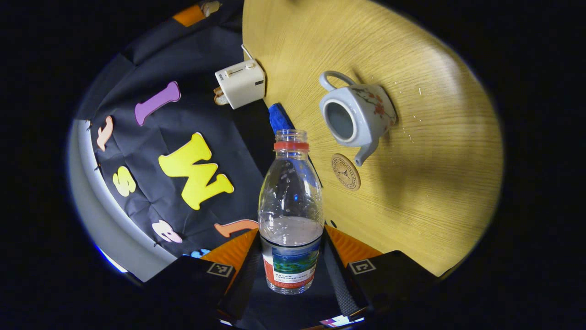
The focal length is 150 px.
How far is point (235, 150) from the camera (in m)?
0.600
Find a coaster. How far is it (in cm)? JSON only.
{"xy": [342, 166], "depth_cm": 33.9}
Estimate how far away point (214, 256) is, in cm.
7.4
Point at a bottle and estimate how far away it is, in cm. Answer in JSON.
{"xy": [290, 200], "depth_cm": 10.0}
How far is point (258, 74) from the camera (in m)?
0.361
